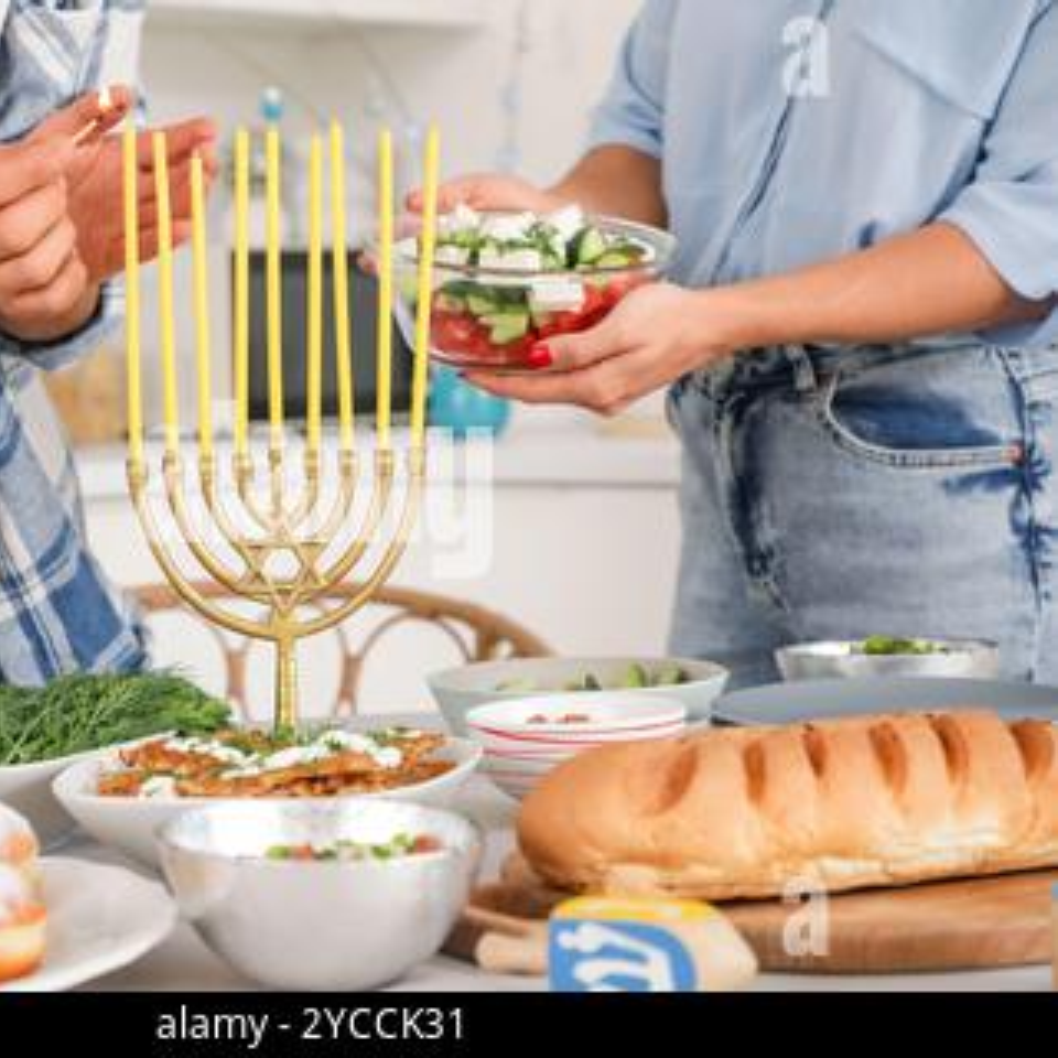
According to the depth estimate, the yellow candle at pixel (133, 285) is 6.3 ft from the camera.
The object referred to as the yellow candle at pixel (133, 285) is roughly 0.6 ft long.
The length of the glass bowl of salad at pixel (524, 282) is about 0.6 ft.
